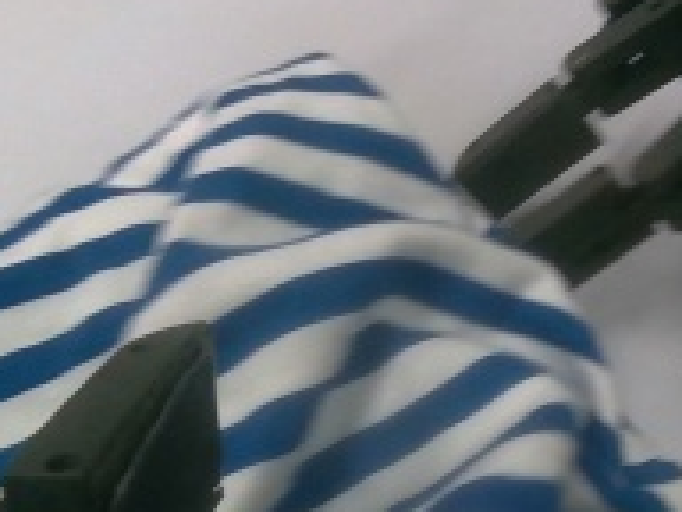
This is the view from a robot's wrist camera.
closer one? point x=40, y=101 / the striped cloth at pixel x=349, y=432 Answer: The striped cloth at pixel x=349, y=432
What's the camera depth reading for point x=190, y=460? Answer: 0.090 meters
From the camera, how far is point x=30, y=496? Answer: 0.068 meters
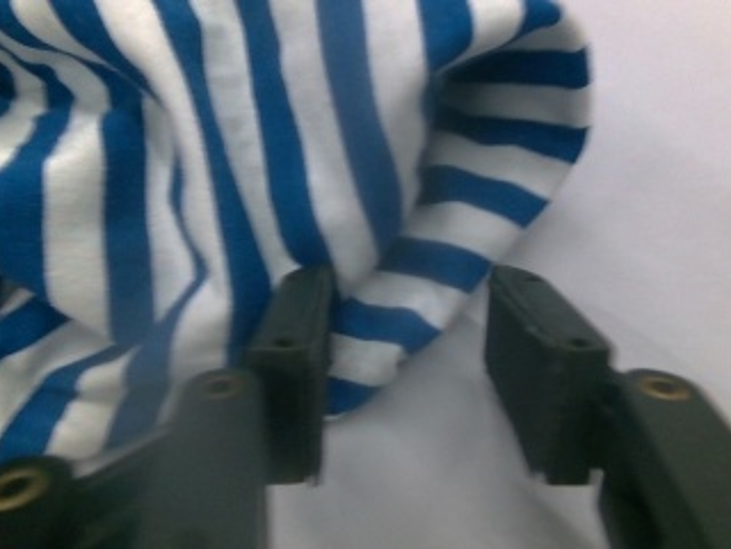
closer one? point x=595, y=232 / the striped cloth at pixel x=227, y=172 Answer: The striped cloth at pixel x=227, y=172
What's the camera depth reading for point x=190, y=69? Answer: 0.083 meters
From the camera, how far is point x=412, y=60? Answer: 0.082 meters
